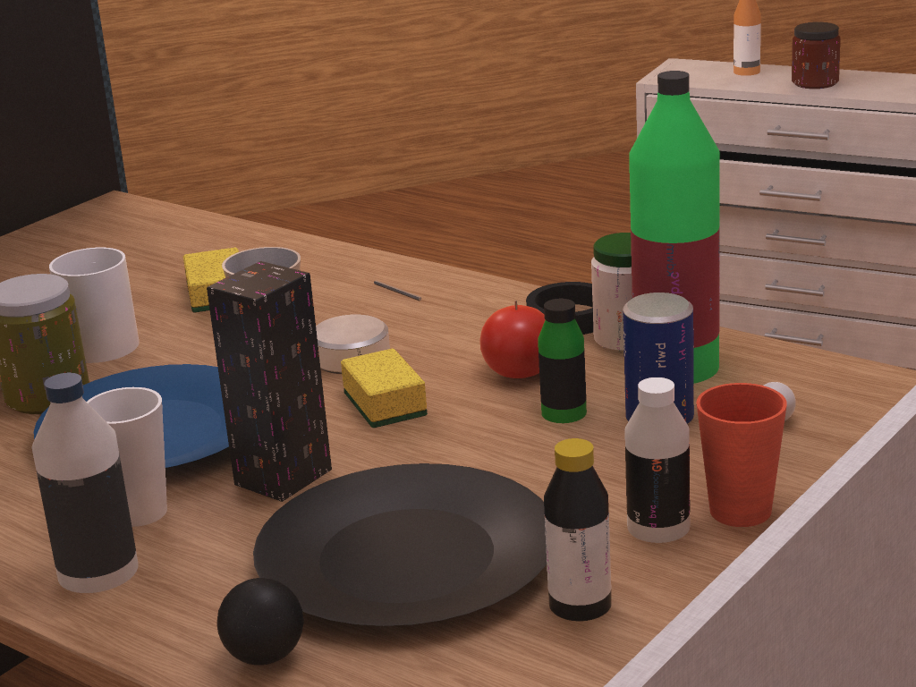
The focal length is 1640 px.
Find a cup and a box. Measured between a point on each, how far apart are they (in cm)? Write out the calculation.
Cup: at (138, 448), depth ≈ 144.5 cm
Box: at (270, 378), depth ≈ 145.6 cm
Difference across the image ≈ 13.0 cm
Depth difference = 145.6 − 144.5 = 1.1 cm
Total distance = √(difference across the image² + depth difference²) = √(13.0² + 1.1²) = 13.0 cm
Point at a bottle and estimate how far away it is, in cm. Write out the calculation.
Position in the image: (678, 214)
Edges: (631, 227), (718, 227)
Size in pixels = 718 − 631 = 87 px
Physical size ≈ 8.6 cm
Distance from the camera = focal length × physical size ÷ size in pixels = 1640 × 8.6 ÷ 87 = 162.1 cm
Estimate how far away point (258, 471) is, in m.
1.51
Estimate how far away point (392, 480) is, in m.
1.50
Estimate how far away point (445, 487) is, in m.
1.49
